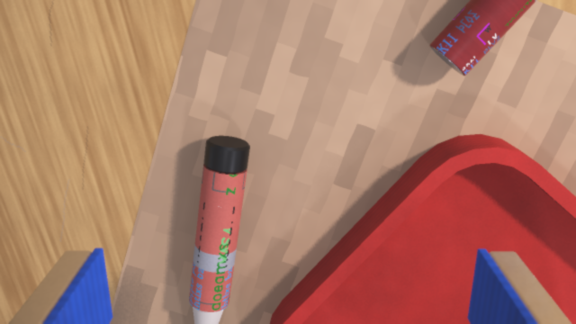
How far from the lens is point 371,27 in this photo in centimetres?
20.7

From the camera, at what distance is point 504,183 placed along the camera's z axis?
22.3cm

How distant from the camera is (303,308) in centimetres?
22.4

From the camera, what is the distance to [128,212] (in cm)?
23.4

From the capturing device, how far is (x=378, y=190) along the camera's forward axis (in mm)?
228

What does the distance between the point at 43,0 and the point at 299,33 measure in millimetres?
102

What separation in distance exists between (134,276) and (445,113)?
0.16 meters

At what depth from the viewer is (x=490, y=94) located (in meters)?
0.21

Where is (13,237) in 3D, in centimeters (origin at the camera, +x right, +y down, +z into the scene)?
(-12.6, 3.5, 23.9)

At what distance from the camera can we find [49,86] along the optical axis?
0.711 feet

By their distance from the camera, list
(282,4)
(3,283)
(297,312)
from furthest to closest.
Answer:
1. (3,283)
2. (297,312)
3. (282,4)

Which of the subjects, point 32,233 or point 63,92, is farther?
point 32,233

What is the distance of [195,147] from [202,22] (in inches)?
2.05

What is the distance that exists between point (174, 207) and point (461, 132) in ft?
0.42

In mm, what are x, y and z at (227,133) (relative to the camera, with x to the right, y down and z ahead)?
(-26, -12, 221)

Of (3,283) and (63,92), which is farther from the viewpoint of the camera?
(3,283)

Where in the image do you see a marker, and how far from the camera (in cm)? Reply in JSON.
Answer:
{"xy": [218, 226], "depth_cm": 21.5}

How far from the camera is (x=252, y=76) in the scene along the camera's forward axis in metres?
0.21
